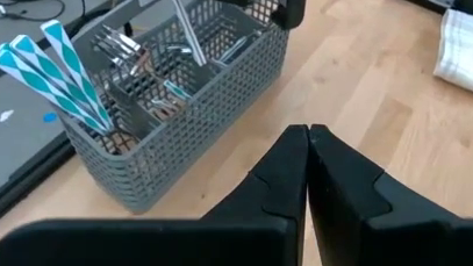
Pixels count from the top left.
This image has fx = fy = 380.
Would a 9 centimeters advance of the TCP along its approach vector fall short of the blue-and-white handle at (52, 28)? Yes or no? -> Yes.
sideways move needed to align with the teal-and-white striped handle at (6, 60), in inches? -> For the teal-and-white striped handle at (6, 60): 8.5 inches left.
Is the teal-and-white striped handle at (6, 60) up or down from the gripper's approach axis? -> In the tool frame, pointing straight at the teal-and-white striped handle at (6, 60) requires the gripper to move down.
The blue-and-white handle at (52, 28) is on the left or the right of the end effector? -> Left, I think.
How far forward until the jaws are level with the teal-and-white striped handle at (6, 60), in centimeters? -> The teal-and-white striped handle at (6, 60) is 17.8 centimeters ahead.
